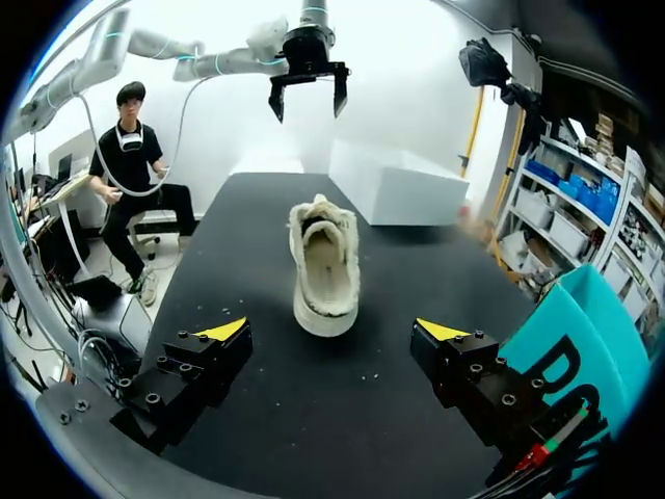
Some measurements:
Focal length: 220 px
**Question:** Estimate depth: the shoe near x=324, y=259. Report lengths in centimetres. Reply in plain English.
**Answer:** The distance from the camera to the shoe near x=324, y=259 is 30.2 cm.

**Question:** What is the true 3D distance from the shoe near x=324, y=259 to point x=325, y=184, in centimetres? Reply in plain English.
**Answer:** distance from the shoe near x=324, y=259 to point x=325, y=184 is roughly 45.3 cm

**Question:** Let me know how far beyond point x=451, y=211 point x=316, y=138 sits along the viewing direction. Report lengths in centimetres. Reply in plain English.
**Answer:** Compared with point x=451, y=211, point x=316, y=138 is farther from the lens by 99.5 cm.

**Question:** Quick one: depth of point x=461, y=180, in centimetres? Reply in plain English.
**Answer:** From where the picture was taken, point x=461, y=180 is about 49.1 cm away.

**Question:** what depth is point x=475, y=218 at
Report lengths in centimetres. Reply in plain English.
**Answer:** Point x=475, y=218 lies at roughly 193.8 cm from the camera.

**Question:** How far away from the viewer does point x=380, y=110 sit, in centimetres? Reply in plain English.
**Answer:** By my estimate, point x=380, y=110 is 147.0 cm from the camera.

